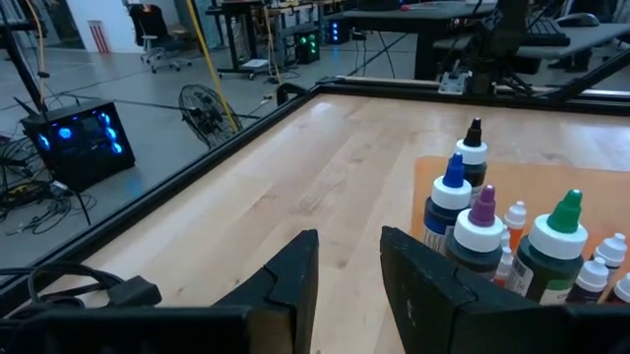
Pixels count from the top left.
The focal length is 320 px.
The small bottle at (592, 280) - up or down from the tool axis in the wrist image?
Down
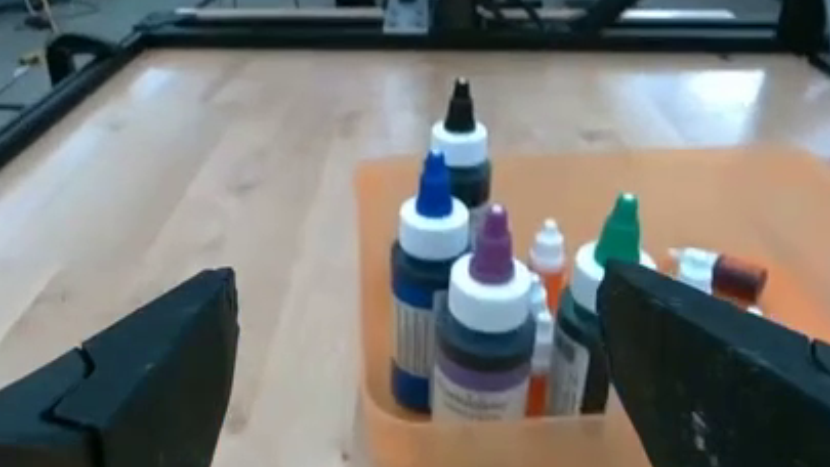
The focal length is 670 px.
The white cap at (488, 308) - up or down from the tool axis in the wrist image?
Down
